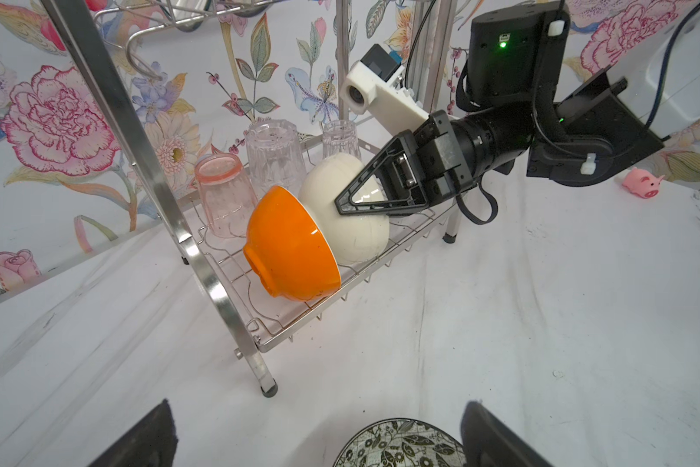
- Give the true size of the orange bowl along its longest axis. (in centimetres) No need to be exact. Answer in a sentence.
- Taking its longest dimension, the orange bowl measures about 9 centimetres.
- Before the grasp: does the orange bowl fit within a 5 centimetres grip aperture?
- No
